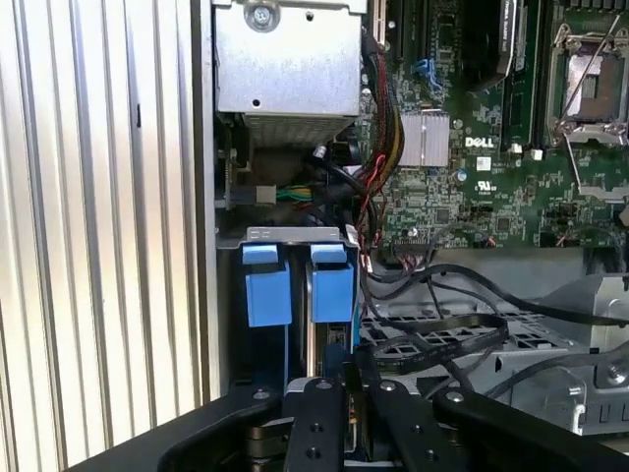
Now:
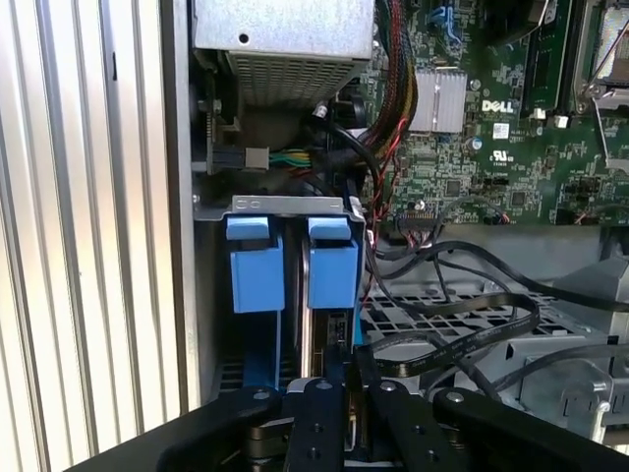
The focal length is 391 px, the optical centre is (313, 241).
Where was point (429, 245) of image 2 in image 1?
[423, 268]
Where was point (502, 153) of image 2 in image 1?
[486, 184]
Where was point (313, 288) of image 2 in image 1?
[315, 305]
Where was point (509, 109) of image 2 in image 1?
[490, 144]
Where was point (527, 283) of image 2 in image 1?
[516, 303]
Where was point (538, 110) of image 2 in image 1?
[515, 145]
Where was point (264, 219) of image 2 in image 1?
[274, 247]
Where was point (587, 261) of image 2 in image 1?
[570, 280]
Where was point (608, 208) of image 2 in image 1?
[587, 231]
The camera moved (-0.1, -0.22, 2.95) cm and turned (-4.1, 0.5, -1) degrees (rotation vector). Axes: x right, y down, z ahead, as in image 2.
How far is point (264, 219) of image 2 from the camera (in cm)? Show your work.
Same point in image 1: (274, 247)
Lens distortion: small
Without the rotation = (274, 247) rotated by (4.1, -0.5, 1) degrees = (271, 218)
Disparity in x = 271 − 264 = 7 px, too small to triangulate
Depth by eye ≈ 15.5 cm
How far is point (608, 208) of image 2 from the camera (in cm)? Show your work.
Same point in image 1: (587, 231)
Lens distortion: small
Without the rotation = (587, 231) rotated by (4.1, -0.5, 1) degrees = (583, 208)
Disparity in x = 583 − 608 = -25 px
Pixels from centre = 583 − 313 = 270 px
Depth = (focal length × move right − pixels from centre × move ahead) ÷ disparity = (391 × (-0.1) − 270 × 2.95) ÷ (-25) = (-39.1 − 796.5) ÷ (-25) = -835.6 ÷ (-25) = 33.4 cm
